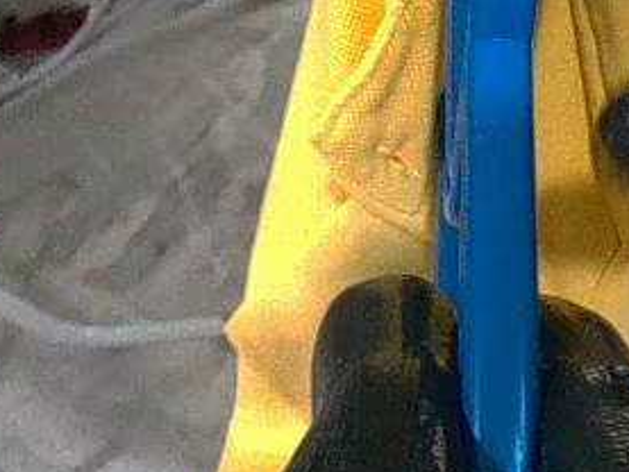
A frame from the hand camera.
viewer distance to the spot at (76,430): 1051 mm.
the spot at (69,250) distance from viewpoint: 1297 mm.
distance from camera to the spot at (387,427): 66 mm.
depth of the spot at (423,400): 69 mm.
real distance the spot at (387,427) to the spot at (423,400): 4 mm.
